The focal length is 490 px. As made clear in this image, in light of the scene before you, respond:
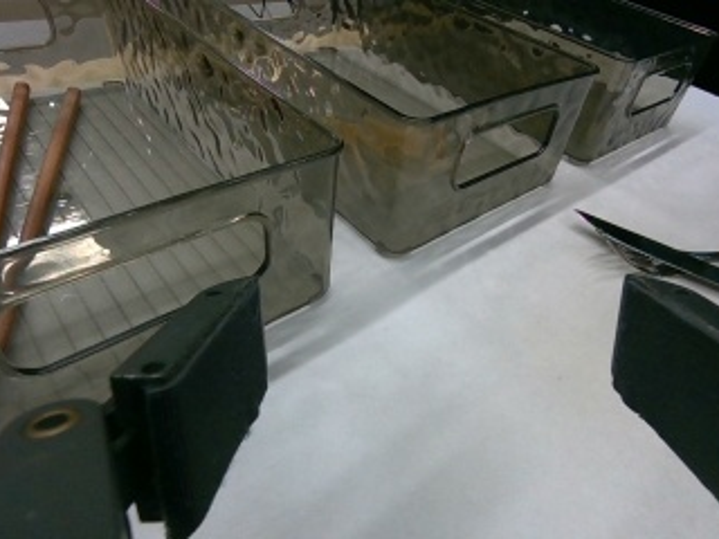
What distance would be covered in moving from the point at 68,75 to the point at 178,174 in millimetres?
133

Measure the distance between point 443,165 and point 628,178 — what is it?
7.45 inches

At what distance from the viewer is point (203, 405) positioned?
0.233ft

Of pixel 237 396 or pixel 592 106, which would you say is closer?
pixel 237 396

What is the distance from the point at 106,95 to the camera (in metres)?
0.349

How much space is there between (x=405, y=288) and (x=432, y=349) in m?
0.038

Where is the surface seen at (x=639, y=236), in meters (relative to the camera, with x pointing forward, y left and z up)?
(0.269, -0.162, 0.019)

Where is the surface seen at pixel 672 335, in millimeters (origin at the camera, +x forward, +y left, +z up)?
(78, -53, -11)

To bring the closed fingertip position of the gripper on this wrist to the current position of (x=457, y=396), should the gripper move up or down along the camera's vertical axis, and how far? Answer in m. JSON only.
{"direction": "down", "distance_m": 0.043}

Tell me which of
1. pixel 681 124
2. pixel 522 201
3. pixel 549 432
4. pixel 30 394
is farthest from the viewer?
pixel 681 124

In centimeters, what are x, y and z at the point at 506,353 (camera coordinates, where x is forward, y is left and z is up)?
(21.0, -6.5, -3.7)

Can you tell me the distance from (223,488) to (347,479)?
40 mm

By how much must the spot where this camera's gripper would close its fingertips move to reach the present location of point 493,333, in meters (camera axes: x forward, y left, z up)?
(0.105, -0.041, -0.022)

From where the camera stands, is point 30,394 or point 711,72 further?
point 711,72

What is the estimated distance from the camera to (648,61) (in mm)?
300

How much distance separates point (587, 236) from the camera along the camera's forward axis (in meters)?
0.278

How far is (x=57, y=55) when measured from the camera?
1.095 ft

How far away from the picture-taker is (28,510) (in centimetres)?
4.9

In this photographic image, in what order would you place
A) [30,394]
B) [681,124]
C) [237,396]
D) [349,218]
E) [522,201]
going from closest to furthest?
1. [237,396]
2. [30,394]
3. [349,218]
4. [522,201]
5. [681,124]

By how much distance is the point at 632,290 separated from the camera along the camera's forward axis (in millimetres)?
87

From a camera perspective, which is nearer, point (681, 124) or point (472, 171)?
point (472, 171)

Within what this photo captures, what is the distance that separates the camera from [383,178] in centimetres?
22.5

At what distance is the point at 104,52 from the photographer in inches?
13.66

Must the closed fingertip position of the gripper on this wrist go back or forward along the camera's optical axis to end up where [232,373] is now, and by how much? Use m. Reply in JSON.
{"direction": "back", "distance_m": 0.030}

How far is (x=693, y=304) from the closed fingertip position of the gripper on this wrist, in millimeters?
50

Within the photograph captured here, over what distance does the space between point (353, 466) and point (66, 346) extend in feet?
0.389

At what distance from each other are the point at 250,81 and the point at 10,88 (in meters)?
0.211
